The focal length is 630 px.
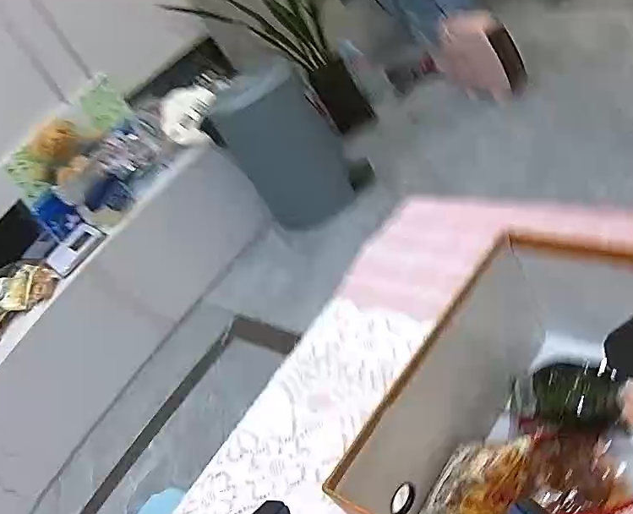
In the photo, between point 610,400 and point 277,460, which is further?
point 277,460

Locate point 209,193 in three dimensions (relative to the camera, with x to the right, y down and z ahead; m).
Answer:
(-0.273, -0.166, 1.587)

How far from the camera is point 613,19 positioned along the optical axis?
172.4 centimetres

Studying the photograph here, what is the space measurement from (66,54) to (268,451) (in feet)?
4.68

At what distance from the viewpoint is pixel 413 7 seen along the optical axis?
7.036ft

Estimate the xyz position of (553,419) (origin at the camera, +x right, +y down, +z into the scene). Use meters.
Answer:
(0.143, 0.096, 0.354)

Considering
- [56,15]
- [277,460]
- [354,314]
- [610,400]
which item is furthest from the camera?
[56,15]

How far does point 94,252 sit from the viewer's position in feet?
4.70

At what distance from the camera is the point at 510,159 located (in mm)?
1410

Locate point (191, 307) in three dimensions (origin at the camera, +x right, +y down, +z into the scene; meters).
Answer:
(-0.322, 0.122, 1.603)

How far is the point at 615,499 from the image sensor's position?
0.31 m

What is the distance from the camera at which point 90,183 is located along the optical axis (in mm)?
1513

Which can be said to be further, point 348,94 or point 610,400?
point 348,94

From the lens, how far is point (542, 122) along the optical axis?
1.46m

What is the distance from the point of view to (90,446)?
142.0 centimetres

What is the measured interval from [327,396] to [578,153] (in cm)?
103.0

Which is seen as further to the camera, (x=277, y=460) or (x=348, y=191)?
(x=348, y=191)

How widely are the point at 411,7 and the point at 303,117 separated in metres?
0.95

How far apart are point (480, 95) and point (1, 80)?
129.5 centimetres

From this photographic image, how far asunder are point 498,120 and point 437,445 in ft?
4.39

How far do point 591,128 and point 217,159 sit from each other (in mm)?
907

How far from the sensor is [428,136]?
1.67 metres

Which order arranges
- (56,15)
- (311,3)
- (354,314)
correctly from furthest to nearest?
(311,3), (56,15), (354,314)
